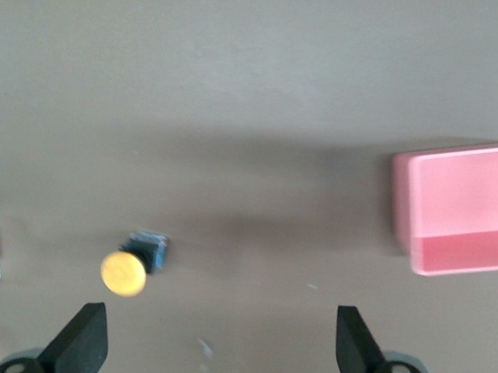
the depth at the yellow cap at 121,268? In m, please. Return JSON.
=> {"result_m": 0.344}
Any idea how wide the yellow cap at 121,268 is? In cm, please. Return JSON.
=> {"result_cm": 4.1}
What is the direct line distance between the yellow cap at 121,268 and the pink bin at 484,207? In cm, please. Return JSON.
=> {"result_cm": 36.6}
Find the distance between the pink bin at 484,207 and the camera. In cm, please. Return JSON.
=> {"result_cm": 40.6}
